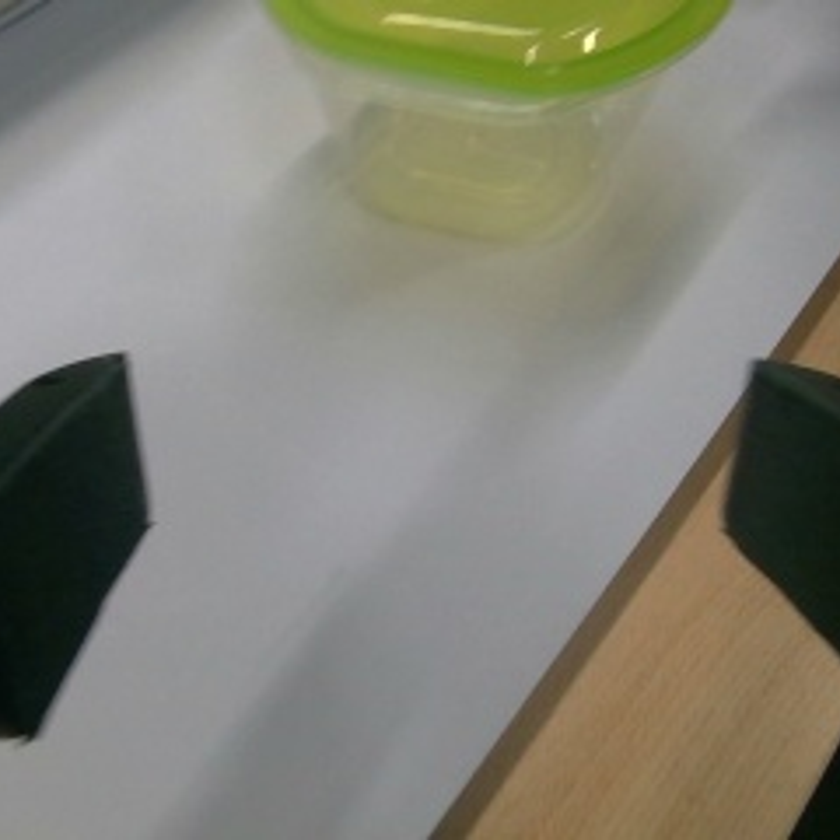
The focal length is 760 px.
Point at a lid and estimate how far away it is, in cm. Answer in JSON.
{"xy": [540, 47], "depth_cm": 14.2}
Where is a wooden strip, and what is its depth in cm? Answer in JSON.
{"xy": [670, 740], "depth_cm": 15.3}
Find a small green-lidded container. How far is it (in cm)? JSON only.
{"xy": [484, 92], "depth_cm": 14.5}
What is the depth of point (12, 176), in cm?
21.7
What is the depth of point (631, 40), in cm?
14.3
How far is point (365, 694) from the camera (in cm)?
14.9
